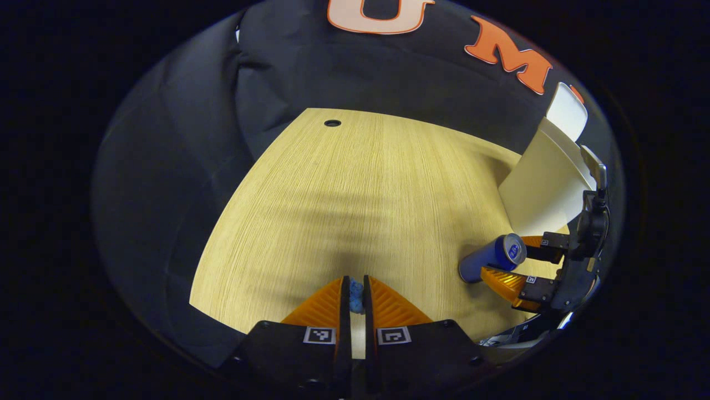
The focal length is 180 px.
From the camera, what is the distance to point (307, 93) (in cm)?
49.2

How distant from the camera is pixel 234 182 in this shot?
0.498 metres

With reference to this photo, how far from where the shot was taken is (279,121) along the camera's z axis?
52.5 cm

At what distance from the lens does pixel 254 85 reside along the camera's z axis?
353mm

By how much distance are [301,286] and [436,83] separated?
69.0 cm

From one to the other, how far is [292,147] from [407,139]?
1.024 ft

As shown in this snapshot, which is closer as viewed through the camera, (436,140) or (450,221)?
(450,221)

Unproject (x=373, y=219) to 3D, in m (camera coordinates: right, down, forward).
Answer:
(0.027, 0.029, 0.281)

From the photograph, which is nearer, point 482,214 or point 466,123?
point 482,214

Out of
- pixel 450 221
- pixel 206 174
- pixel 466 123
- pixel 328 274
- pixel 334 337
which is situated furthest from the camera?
pixel 466 123

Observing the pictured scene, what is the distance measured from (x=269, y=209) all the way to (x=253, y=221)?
36 mm

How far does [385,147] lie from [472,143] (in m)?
0.390

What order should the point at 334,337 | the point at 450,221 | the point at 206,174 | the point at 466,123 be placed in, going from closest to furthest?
the point at 334,337, the point at 450,221, the point at 206,174, the point at 466,123

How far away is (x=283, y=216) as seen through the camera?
26.7 centimetres

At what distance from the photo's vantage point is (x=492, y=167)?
44.5 centimetres

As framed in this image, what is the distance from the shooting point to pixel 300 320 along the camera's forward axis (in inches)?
3.03

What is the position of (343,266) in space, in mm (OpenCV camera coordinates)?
(-17, 97, 226)

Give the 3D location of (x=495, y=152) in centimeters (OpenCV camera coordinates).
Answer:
(55.6, -23.3, 52.0)

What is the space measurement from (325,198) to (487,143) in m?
0.727

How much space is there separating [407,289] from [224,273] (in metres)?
0.270

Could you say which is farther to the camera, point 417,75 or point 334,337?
point 417,75

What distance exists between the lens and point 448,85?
39.9 centimetres

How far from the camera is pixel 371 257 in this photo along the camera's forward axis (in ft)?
0.781
